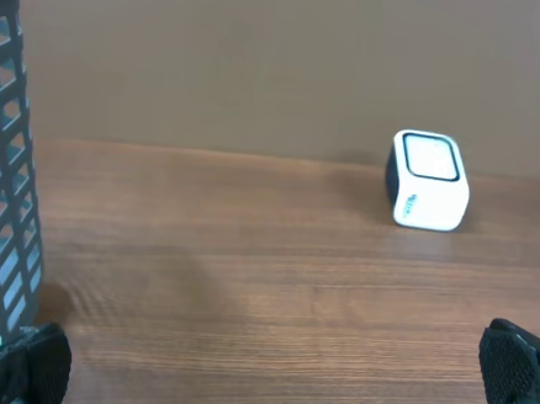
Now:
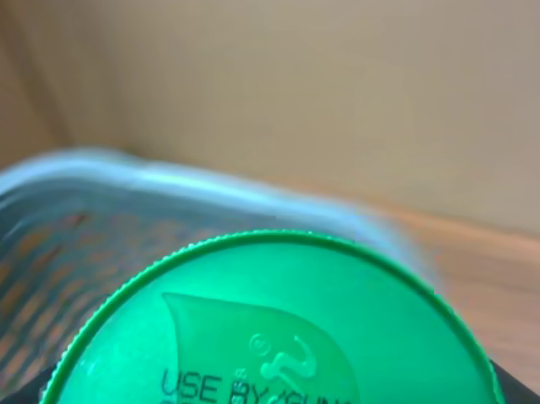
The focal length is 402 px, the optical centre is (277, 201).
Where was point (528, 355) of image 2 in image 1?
[300, 228]
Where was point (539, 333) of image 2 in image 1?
[310, 213]
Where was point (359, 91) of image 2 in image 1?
[107, 5]
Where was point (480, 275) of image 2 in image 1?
[256, 183]
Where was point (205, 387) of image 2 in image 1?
out of view
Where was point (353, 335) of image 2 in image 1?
out of view
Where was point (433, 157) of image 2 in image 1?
[194, 76]
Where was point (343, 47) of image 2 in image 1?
out of view
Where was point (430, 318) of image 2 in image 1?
moved
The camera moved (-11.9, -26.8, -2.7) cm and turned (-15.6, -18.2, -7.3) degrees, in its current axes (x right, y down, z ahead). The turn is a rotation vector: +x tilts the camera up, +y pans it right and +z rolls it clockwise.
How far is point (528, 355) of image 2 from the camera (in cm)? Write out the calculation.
In image 1: (300, 228)
Lens distortion: small
Corrected for the turn = (300, 228) rotated by (15.6, 18.2, 7.3) degrees = (441, 126)
Parallax in y = 126 - 355 = -229 px
Pixels from centre = 126 - 201 = -75 px
Depth = (focal length * move down - pixels from centre * move ahead) / parallax = (402 * (-26.8) - (-75) * (-2.7)) / (-229) = (-10773.6 - 202.5) / (-229) = -10976.1 / (-229) = 47.9 cm
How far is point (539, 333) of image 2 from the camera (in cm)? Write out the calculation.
In image 1: (310, 213)
Lens distortion: small
Corrected for the turn = (310, 213) rotated by (15.6, 18.2, 7.3) degrees = (456, 111)
Parallax in y = 111 - 333 = -222 px
Pixels from centre = 111 - 201 = -90 px
Depth = (focal length * move down - pixels from centre * move ahead) / parallax = (402 * (-26.8) - (-90) * (-2.7)) / (-222) = (-10773.6 - 243) / (-222) = -11016.6 / (-222) = 49.6 cm
